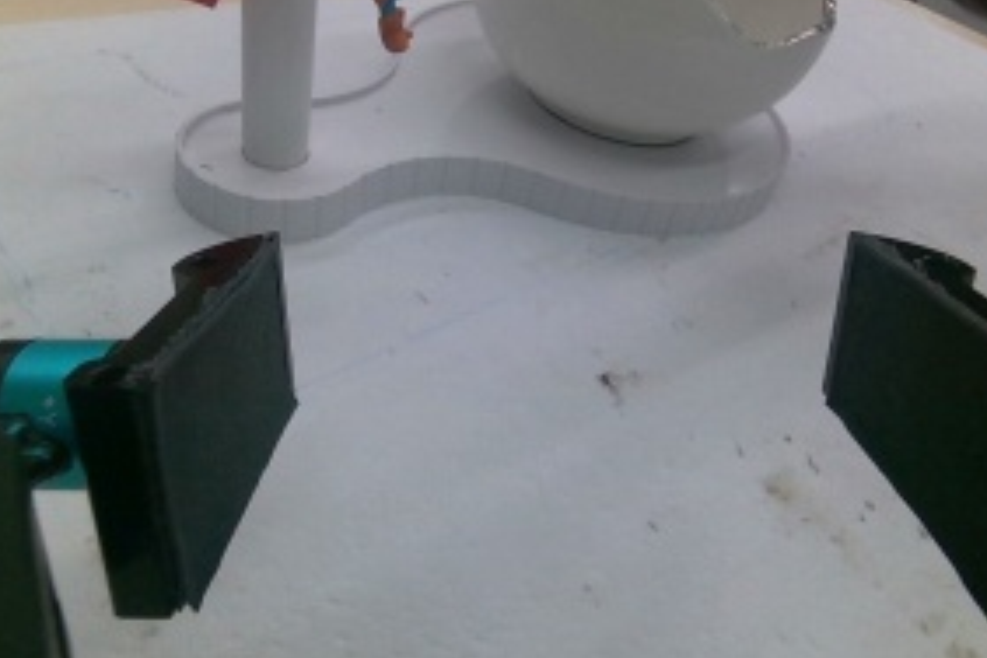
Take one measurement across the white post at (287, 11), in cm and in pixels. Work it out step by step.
True size ≈ 1.9 cm
Edges: (242, 8), (315, 13)
Size in the image = √((315 - 242)² + (13 - 8)²) = 73 px
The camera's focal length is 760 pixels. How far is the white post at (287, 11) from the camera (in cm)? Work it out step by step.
Distance from the camera = focal length × true size / size in the image = 760 × 1.9 / 73 = 19.8 cm
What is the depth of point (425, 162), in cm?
25.4
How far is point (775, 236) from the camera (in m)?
0.29
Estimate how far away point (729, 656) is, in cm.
15.9
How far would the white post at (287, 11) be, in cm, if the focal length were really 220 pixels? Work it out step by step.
Distance from the camera = focal length × true size / size in the image = 220 × 1.9 / 73 = 5.7 cm
